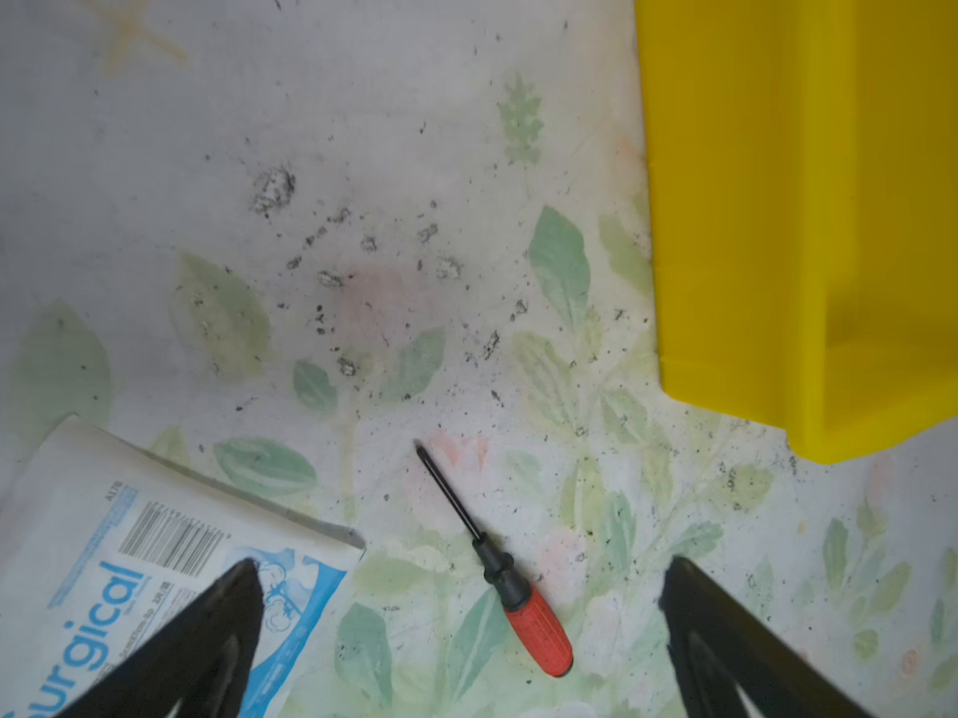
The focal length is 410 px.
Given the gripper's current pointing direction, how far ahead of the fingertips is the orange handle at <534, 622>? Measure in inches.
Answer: Roughly 2.0 in.
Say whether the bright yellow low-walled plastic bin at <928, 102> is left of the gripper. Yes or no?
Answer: No.
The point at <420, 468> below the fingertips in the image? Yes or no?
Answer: No.
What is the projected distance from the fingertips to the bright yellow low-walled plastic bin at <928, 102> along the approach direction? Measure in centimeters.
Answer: Roughly 18.5 cm ahead of the tips.
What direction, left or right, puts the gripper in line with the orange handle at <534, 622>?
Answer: Right, as far as I can tell.
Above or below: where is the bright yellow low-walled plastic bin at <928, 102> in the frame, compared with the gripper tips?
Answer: In the frame, the bright yellow low-walled plastic bin at <928, 102> is above the gripper tips.
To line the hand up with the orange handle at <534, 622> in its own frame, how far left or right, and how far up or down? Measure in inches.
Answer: Shift 1.2 in to the right and 3.7 in down.
